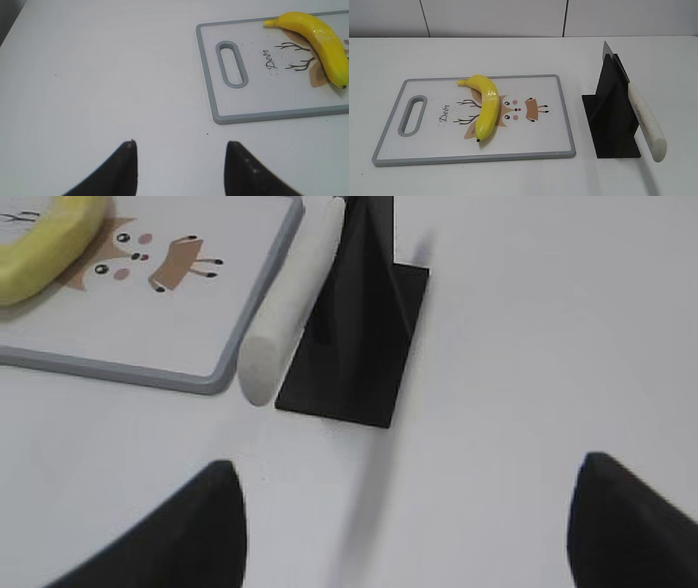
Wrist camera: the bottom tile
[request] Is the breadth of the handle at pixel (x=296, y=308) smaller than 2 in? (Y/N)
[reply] Y
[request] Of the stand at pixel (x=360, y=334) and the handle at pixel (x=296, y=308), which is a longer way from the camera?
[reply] The more distant is the stand.
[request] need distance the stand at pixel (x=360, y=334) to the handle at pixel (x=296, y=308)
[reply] Roughly 13.9 cm in a straight line.
